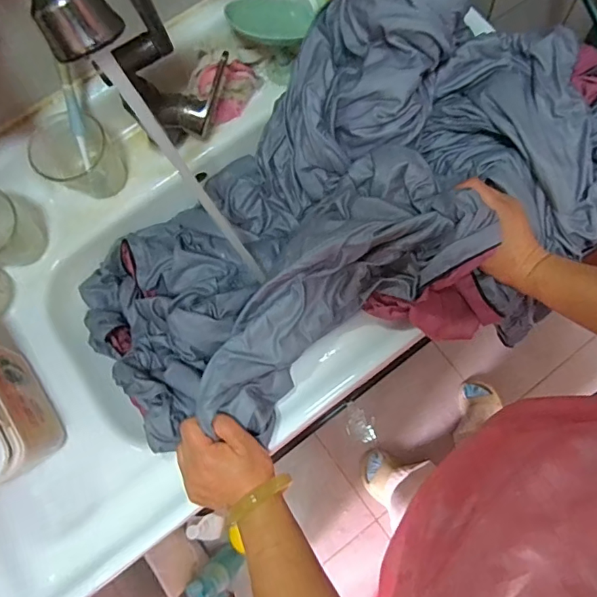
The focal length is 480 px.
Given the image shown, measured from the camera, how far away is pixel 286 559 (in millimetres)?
410

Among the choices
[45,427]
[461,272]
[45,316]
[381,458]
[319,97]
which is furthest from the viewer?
[381,458]

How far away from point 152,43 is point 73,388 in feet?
1.241

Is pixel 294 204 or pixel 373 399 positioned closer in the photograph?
pixel 294 204

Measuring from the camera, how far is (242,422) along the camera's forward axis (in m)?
0.486

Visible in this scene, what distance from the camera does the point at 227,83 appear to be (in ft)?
1.957

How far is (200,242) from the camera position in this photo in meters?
0.613

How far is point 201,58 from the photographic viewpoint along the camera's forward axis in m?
0.600

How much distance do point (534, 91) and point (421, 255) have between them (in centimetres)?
21.5

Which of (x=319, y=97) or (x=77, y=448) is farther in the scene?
(x=77, y=448)

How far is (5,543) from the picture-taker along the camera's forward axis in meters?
0.523

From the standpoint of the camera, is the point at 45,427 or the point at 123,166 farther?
the point at 123,166

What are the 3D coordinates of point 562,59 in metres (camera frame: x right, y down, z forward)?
(0.271, -0.246, 0.461)

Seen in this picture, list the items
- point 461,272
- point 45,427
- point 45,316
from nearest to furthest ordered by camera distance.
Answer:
point 461,272 < point 45,427 < point 45,316

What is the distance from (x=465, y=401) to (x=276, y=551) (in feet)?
2.935

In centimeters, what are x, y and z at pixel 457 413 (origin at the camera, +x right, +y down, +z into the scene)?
(40.7, 29.1, 120.8)

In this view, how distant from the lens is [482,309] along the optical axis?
46.1cm

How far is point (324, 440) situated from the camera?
1246 millimetres

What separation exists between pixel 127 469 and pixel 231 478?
162mm

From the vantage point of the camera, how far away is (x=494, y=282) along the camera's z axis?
449 millimetres

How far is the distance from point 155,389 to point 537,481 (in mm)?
394

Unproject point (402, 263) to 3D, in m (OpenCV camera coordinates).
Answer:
(0.105, -0.035, 0.475)

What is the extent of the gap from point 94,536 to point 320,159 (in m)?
0.459
